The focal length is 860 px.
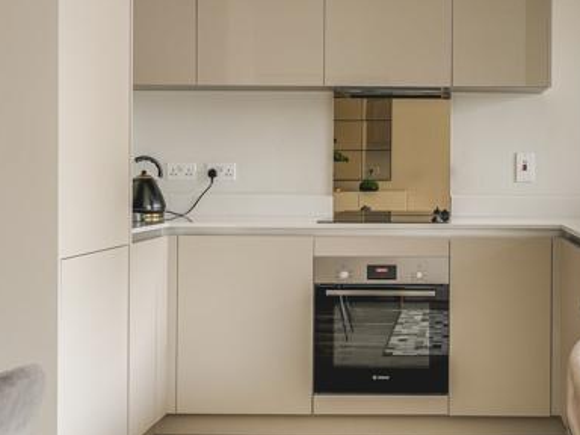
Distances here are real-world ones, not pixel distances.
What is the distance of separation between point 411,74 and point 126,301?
5.43 ft

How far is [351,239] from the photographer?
12.6 feet

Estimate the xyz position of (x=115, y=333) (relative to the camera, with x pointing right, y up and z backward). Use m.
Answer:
(-0.62, -0.42, -3.38)

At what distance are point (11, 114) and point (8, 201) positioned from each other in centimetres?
27

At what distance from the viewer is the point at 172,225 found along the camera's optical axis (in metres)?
3.98

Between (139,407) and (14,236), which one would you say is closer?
(14,236)

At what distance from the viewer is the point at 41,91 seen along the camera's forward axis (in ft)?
9.41

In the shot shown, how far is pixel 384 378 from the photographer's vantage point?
12.6ft

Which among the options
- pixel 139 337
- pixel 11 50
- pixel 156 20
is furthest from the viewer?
pixel 156 20

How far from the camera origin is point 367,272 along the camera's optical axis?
3853 millimetres

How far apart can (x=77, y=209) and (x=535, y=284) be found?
75.5 inches

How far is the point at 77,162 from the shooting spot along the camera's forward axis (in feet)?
9.87

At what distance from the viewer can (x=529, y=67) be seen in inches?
155

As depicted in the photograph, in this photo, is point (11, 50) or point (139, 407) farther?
point (139, 407)

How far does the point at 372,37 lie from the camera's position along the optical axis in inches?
161

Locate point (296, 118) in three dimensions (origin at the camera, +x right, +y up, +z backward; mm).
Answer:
(48, 512, -4486)

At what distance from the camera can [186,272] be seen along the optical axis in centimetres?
398

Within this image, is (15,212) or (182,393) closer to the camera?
(15,212)

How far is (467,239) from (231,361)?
1.17 m

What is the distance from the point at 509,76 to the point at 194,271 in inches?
67.3

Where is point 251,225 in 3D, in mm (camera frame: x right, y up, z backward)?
(-155, -34, -3945)

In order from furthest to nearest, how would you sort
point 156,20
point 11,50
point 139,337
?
1. point 156,20
2. point 139,337
3. point 11,50

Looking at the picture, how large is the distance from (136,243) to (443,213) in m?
1.52
